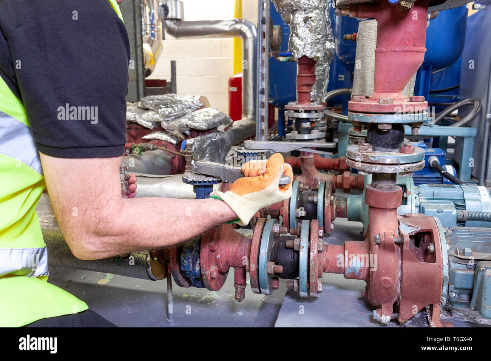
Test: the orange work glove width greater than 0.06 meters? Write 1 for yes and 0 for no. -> 1
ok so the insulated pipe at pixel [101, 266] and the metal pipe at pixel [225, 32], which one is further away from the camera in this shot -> metal pipe
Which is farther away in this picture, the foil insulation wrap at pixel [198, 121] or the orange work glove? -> foil insulation wrap
